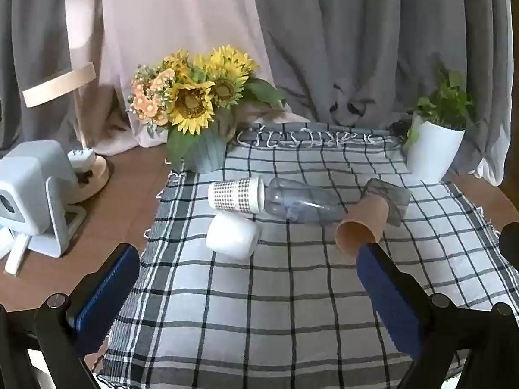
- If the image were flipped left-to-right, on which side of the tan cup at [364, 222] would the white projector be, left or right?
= right
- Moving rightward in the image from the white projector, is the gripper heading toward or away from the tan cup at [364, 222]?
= toward
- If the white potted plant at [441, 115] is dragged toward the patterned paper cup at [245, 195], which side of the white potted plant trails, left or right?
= right
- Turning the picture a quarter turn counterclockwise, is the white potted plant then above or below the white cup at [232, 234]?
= above
